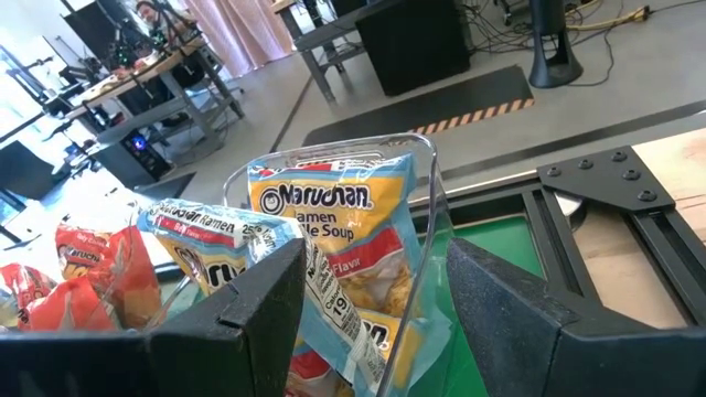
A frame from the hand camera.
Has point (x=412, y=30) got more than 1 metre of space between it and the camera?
Yep.
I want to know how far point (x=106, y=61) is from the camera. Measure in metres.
3.26 metres.
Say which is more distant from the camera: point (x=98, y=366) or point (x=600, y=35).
Point (x=600, y=35).
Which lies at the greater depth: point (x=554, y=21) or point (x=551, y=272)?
Point (x=554, y=21).
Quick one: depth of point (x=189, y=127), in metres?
4.22 metres.
